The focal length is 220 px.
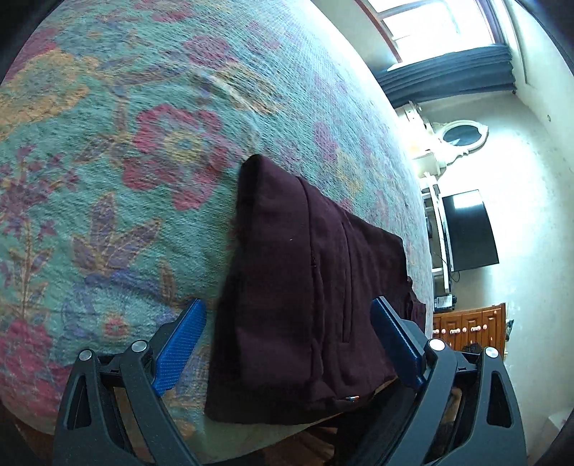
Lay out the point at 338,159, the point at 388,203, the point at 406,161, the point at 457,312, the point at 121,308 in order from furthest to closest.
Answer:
1. the point at 457,312
2. the point at 406,161
3. the point at 388,203
4. the point at 338,159
5. the point at 121,308

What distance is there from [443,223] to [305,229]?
2382mm

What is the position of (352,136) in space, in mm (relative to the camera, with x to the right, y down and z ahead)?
(116, -187, 352)

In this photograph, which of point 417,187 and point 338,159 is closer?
point 338,159

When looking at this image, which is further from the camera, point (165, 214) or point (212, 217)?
point (212, 217)

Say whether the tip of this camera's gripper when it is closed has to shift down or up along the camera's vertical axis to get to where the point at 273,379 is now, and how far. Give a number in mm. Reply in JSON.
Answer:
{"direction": "down", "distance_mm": 41}

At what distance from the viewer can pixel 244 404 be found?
0.111 meters

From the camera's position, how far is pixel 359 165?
342 millimetres

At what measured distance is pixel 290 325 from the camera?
121 millimetres

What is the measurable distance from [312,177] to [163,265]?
0.549 feet

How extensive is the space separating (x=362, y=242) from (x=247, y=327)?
176mm

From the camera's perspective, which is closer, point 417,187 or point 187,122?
point 187,122

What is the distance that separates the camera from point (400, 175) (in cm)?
67.1

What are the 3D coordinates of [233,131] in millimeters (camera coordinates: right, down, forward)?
(-41, -82, 149)

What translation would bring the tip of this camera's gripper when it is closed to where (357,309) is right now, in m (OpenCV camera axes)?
(0.066, 0.030, 0.063)

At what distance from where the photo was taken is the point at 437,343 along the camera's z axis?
2.52 inches

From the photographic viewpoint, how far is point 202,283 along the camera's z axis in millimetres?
114

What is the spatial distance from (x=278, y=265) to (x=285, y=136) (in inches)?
5.32

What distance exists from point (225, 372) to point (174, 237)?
0.271ft

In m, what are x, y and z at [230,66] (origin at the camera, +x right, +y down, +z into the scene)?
(-0.054, -0.165, 0.156)

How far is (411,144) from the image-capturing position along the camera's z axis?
220.1cm

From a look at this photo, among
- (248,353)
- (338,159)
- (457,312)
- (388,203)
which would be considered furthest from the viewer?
(457,312)

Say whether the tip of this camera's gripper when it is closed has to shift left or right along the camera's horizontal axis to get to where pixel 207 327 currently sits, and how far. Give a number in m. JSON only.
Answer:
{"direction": "left", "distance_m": 0.044}

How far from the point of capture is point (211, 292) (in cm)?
11.7

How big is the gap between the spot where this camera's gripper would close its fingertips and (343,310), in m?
0.066

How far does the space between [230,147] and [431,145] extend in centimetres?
272.5

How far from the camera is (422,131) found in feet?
7.036
